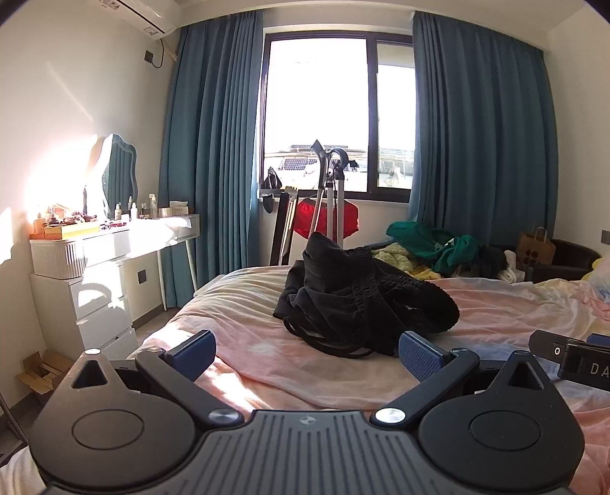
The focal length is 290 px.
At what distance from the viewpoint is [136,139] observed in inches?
62.54

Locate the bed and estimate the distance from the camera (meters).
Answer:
(236, 305), 0.645 meters

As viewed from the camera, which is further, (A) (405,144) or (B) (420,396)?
(A) (405,144)

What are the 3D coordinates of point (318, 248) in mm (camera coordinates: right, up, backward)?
(19, 39, -617)

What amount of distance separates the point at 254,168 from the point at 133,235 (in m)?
1.011

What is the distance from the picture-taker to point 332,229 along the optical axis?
5.201 ft

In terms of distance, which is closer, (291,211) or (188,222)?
(291,211)

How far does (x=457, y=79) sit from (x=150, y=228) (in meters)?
2.315

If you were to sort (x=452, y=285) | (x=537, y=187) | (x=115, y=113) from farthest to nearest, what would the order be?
(x=537, y=187), (x=115, y=113), (x=452, y=285)

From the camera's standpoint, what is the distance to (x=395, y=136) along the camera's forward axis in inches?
76.31

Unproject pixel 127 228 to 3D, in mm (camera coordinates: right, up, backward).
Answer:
(-901, 188, -1192)

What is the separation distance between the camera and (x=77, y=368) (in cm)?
6.7

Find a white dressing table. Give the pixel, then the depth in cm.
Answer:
[114,244], 110.7 cm

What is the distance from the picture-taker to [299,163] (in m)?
2.143

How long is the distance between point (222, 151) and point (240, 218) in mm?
522

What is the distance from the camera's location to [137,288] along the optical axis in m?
1.789

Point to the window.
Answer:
(336, 110)

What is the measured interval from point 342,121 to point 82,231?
6.254ft

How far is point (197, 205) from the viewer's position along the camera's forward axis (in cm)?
200.4

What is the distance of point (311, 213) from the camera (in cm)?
157.1

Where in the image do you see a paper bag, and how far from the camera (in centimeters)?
(536, 246), 152.1 centimeters
